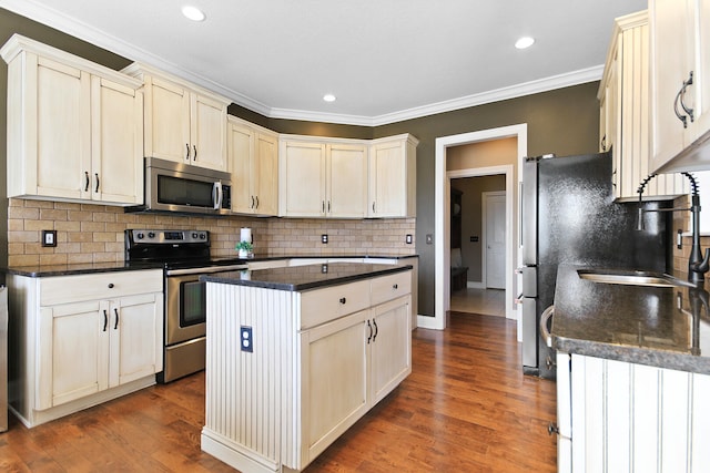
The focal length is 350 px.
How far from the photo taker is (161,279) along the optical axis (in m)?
2.55

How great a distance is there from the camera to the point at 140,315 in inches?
96.0

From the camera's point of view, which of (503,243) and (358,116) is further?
(503,243)

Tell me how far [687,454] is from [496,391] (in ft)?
6.62

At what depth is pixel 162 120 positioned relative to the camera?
112 inches

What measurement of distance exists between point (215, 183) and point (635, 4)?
3497 mm

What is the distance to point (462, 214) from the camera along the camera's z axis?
773 cm

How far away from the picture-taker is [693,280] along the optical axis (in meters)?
1.57

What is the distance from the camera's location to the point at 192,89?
306 cm

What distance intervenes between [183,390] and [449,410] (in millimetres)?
1879

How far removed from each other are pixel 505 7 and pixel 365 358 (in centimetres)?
251

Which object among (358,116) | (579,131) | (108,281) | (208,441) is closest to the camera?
(208,441)

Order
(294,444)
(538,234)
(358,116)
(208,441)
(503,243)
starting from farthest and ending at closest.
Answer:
(503,243)
(358,116)
(538,234)
(208,441)
(294,444)

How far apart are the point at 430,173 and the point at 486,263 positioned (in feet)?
12.3

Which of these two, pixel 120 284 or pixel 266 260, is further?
pixel 266 260

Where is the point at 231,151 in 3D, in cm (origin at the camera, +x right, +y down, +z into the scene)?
(-127, -88, 356)

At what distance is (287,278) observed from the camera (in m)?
1.66

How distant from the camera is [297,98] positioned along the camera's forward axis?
4.05m

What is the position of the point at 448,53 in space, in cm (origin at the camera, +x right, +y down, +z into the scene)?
(82, -159, 301)

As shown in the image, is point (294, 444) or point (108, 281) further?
point (108, 281)

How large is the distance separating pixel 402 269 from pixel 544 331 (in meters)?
1.44

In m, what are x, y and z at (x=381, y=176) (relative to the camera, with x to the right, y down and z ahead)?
(0.33, -0.76, 4.40)

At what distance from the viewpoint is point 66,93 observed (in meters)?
2.29
